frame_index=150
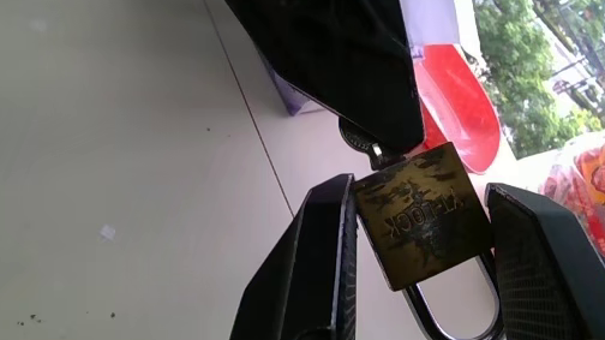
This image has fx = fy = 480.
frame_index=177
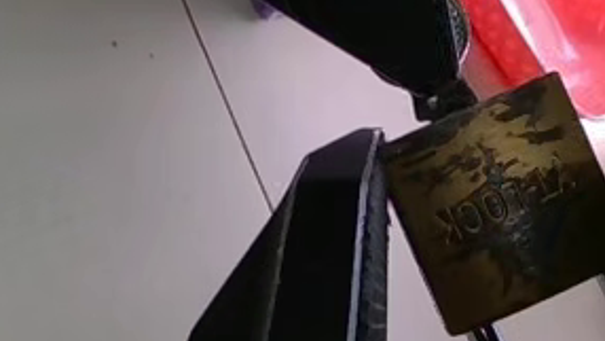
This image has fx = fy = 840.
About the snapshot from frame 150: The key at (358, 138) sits 3.9 in from the camera.
